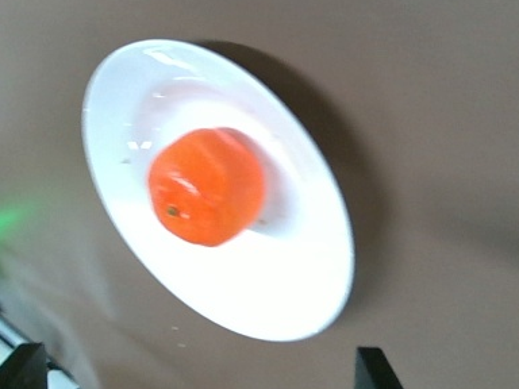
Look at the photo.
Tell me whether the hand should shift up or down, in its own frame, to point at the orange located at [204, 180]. Up
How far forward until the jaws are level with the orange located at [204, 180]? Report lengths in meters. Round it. 0.14 meters
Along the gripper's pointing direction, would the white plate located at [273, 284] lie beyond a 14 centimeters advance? Yep
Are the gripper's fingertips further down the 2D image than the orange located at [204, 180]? Yep
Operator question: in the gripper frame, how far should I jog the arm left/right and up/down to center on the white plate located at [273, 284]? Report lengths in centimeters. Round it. Right 4 centimeters, down 4 centimeters
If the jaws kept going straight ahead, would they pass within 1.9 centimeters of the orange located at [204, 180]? Nope
